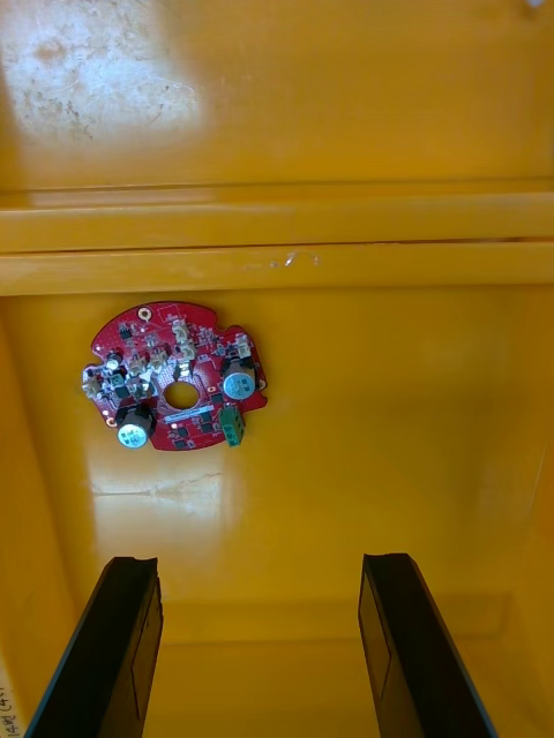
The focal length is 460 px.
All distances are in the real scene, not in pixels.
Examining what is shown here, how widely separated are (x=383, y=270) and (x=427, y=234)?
1.9 cm

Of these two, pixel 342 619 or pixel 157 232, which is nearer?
pixel 157 232

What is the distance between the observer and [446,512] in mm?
280

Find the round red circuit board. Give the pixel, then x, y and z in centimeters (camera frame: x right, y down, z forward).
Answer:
(172, 376), at (-4.8, 1.0, 23.4)

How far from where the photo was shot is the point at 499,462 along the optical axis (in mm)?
267

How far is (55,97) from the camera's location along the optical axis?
19.9 cm

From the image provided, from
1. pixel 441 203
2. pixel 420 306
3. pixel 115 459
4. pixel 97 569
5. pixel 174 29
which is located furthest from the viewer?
pixel 97 569

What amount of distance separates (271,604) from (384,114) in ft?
0.988

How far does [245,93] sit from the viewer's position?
7.80 inches

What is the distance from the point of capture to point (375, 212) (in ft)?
0.509

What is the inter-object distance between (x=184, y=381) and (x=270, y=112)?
134 mm

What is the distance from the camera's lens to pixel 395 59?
193 millimetres

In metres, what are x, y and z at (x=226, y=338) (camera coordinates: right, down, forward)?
(-0.019, -0.010, 0.226)

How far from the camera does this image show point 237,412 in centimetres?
24.5

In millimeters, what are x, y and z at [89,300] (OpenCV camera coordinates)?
(-90, -29, 230)

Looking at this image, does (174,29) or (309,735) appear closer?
(174,29)

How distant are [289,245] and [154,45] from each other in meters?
0.114

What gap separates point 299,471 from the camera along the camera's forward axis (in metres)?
0.268
